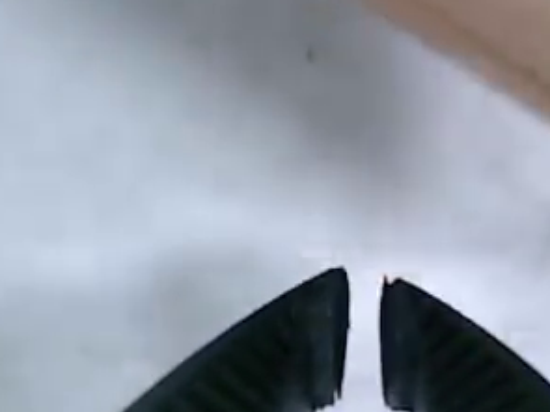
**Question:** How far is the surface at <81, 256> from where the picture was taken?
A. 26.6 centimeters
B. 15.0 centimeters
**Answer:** B.

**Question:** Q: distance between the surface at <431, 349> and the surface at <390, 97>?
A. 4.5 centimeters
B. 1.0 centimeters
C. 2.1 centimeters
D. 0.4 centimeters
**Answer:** A.

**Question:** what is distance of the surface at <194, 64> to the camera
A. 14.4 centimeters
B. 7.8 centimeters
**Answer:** A.

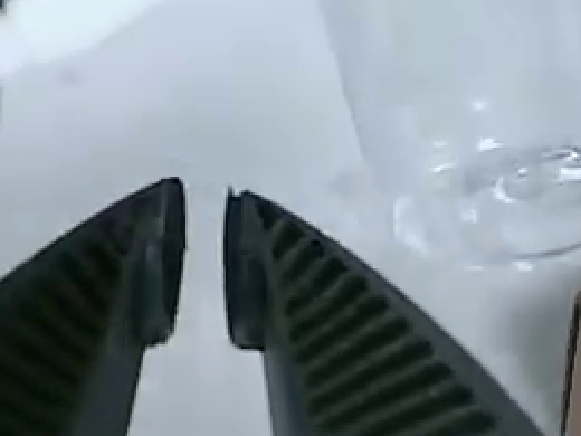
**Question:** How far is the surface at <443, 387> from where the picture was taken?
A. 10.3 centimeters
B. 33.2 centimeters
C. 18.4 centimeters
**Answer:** A.

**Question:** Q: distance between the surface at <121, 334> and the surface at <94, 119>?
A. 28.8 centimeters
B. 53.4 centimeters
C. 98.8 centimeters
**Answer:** A.

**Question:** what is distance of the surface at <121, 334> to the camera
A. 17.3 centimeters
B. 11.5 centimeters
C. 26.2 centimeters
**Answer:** B.

